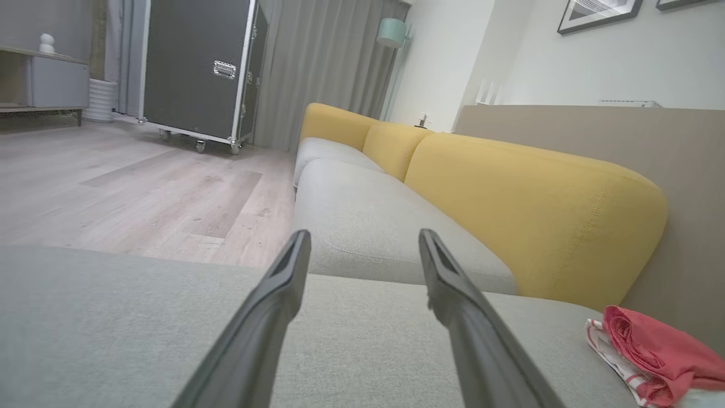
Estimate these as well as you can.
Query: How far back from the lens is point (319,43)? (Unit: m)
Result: 3.180m
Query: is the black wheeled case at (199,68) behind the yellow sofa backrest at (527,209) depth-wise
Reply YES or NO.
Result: YES
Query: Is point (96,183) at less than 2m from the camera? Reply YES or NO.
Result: YES
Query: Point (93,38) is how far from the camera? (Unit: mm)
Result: 2201mm
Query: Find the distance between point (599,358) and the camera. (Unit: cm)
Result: 36.8cm
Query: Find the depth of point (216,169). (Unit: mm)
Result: 1998mm
